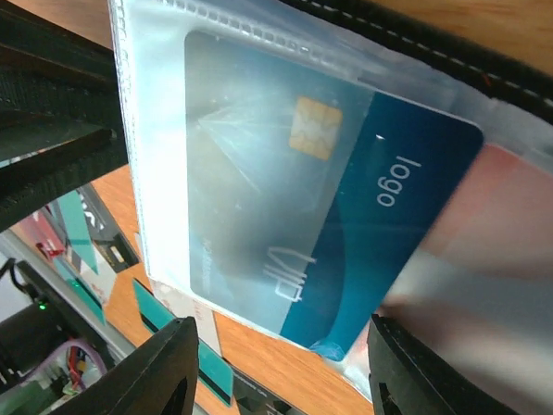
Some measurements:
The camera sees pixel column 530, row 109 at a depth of 2.2 inches.
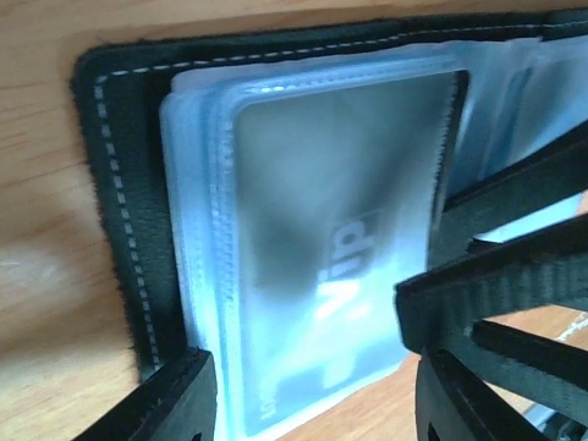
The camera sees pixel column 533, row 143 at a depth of 4.7 inches.
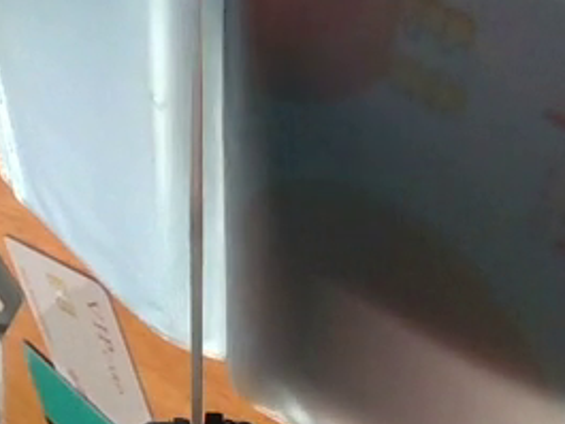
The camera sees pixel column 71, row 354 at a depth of 9.1 inches.
